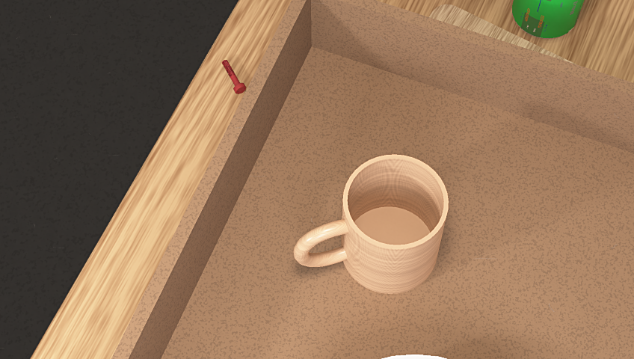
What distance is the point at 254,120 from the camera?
0.79m

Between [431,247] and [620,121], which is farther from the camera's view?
[620,121]

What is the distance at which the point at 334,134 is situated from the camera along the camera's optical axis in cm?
84.8

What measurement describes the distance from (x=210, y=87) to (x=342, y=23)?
0.12 m

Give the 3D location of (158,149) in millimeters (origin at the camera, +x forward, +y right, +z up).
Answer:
(848, -120, 23)

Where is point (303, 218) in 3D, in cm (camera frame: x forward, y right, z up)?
(81.6, -1.0, -2.9)

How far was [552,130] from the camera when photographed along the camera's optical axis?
2.787 feet

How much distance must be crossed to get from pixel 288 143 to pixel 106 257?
159 mm

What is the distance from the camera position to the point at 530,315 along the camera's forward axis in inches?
30.76

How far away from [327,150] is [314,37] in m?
0.10

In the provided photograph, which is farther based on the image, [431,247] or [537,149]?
[537,149]

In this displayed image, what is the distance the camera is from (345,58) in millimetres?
880

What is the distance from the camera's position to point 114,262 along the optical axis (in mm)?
805

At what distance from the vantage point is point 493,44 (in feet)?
2.62

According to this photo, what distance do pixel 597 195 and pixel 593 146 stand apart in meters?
0.04

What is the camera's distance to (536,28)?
2.880 feet
